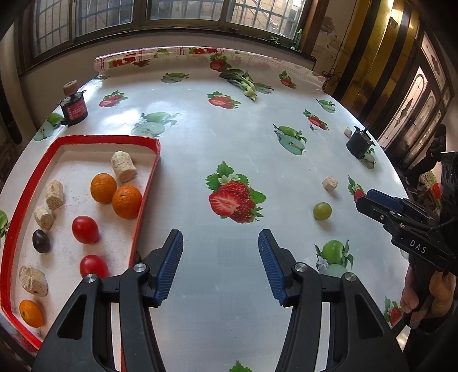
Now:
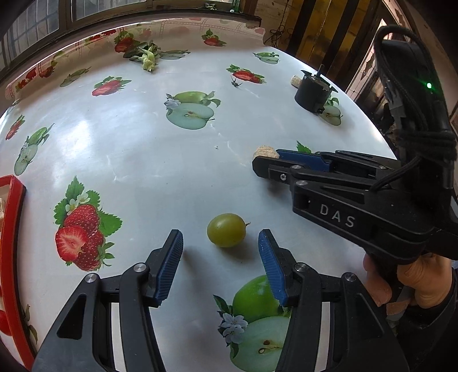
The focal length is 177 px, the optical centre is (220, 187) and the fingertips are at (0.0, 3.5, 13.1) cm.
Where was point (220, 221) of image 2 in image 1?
[320, 205]
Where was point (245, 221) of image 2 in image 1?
[331, 207]
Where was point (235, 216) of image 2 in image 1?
[327, 203]
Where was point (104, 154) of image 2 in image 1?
[244, 153]
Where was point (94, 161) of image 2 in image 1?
[237, 155]
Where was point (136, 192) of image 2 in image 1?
[275, 182]
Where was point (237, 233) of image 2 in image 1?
[327, 212]
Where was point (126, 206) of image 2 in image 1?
[269, 188]
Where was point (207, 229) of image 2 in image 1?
[314, 208]
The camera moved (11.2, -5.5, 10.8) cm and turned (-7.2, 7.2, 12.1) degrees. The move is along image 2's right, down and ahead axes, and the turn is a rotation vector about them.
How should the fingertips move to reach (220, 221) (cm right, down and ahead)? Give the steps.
Match in image 1: (320, 205)
Lens distortion: too large to triangulate
Depth by eye ~ 12.2 cm
Right of the camera = (x - centre x) * depth / focal length = (220 - 220) * 12.2 / 177 = 0.0 cm
Down from the camera = (y - centre y) * depth / focal length = (221 - 187) * 12.2 / 177 = 2.3 cm
Offset = (right, down, depth) - fingertips = (0.0, 2.3, 12.2) - (0.0, 3.5, 13.1) = (0.0, -1.2, -0.9) cm
Between the fingers? maybe
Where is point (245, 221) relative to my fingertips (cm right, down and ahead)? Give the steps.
Match in image 1: (331, 207)
Lens distortion: too large to triangulate
Depth by eye ~ 14.6 cm
Right of the camera = (x - centre x) * depth / focal length = (245 - 220) * 14.6 / 177 = 2.1 cm
Down from the camera = (y - centre y) * depth / focal length = (221 - 187) * 14.6 / 177 = 2.8 cm
Offset = (right, down, depth) - fingertips = (2.1, 2.8, 14.6) - (0.0, 3.5, 13.1) = (2.1, -0.7, 1.5) cm
Between the fingers? no
